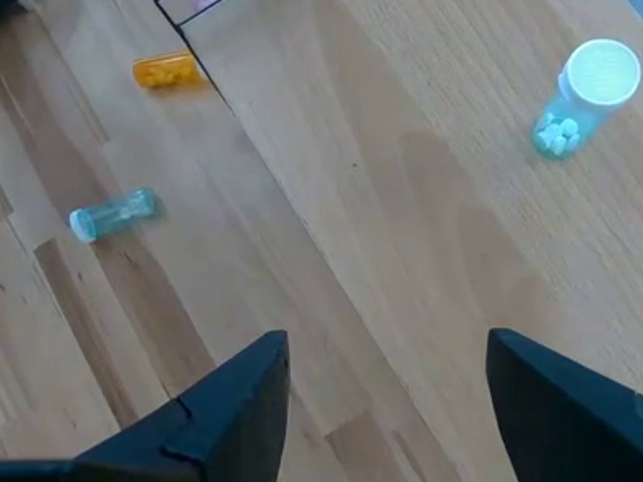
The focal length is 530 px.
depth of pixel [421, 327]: 23.9 centimeters
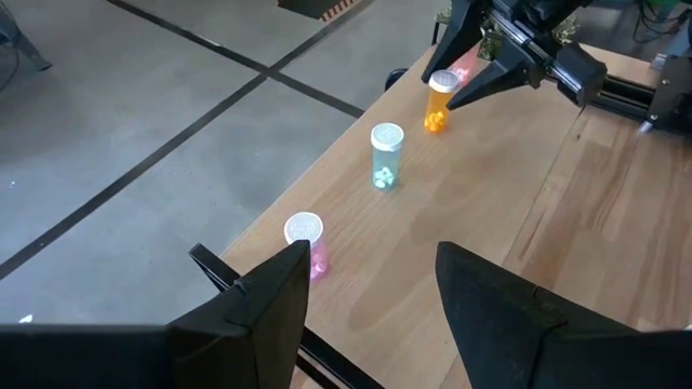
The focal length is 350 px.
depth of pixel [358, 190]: 32.9 centimeters
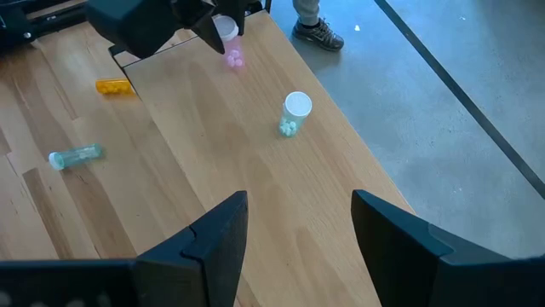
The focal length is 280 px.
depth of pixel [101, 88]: 44.0 centimeters
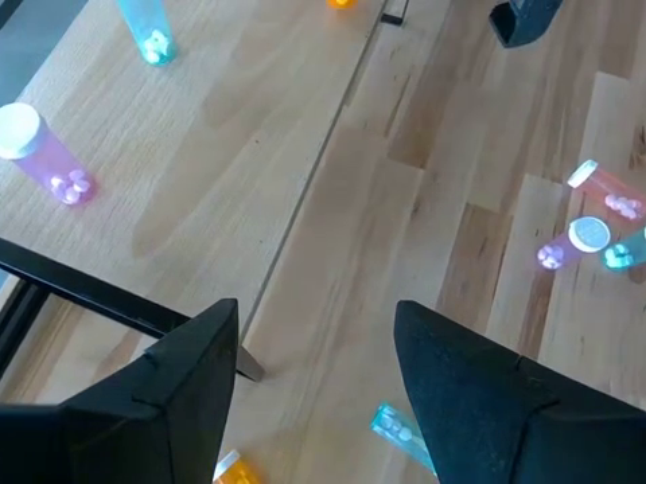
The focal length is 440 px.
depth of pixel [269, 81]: 27.3 centimeters
